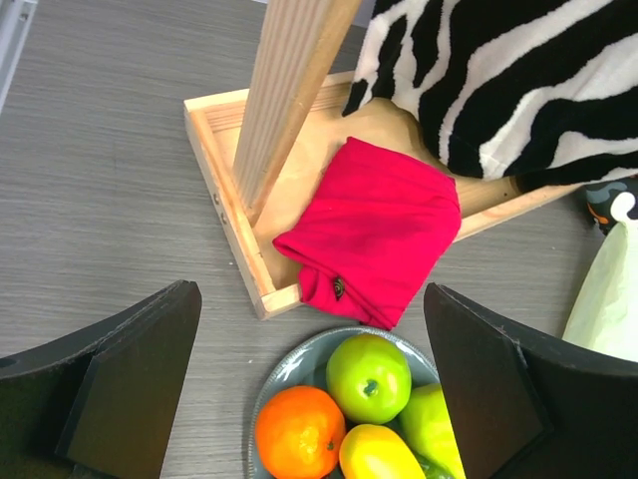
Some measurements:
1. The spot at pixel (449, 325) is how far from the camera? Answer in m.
0.121 m
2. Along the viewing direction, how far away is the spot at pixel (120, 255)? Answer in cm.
38.2 cm
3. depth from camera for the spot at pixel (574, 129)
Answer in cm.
40.9 cm
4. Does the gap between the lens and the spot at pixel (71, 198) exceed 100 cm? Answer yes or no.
no
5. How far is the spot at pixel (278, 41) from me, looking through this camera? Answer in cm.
20.5 cm
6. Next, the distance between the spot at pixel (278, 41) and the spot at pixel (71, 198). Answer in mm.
298 mm
